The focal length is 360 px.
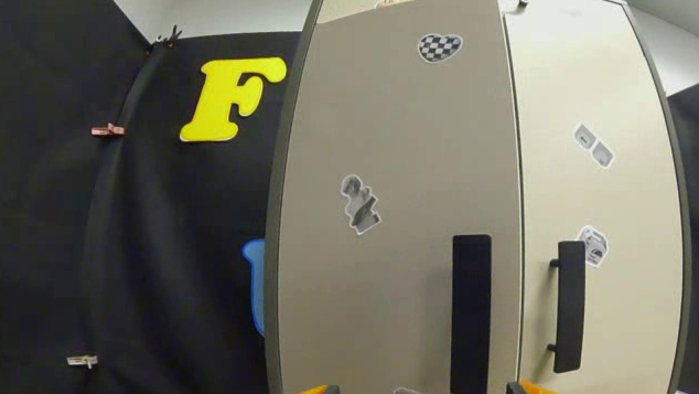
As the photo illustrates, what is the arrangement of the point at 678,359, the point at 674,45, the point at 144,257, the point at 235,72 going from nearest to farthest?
the point at 678,359 < the point at 144,257 < the point at 235,72 < the point at 674,45

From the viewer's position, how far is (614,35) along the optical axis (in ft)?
1.24

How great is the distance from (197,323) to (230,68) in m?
0.86

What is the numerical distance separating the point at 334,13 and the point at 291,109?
0.20 meters

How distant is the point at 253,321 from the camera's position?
0.88 meters

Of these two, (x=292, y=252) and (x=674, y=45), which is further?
(x=674, y=45)

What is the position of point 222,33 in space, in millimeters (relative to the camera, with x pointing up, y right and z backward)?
(699, -516, -1156)

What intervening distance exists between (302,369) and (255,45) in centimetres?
110.0

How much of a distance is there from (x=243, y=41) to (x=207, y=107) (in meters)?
0.31

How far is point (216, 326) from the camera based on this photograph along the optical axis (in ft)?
2.85

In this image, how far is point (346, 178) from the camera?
36.2 cm

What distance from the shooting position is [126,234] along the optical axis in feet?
2.85

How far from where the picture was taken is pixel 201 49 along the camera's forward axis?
104.0 centimetres

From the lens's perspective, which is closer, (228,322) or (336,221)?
(336,221)

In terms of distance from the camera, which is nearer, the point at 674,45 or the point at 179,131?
the point at 179,131

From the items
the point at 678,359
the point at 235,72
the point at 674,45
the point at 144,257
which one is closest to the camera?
the point at 678,359

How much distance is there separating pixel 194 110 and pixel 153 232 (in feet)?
1.35

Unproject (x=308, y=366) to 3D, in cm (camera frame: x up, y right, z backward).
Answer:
(-20.6, -5.3, -34.2)

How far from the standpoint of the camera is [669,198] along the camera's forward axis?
294 mm

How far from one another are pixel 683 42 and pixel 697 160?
1.33 m

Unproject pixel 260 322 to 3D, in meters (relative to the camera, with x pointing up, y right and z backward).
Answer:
(-0.376, -0.255, -0.885)

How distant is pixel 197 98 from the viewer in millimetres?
987

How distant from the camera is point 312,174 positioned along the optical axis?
1.278ft
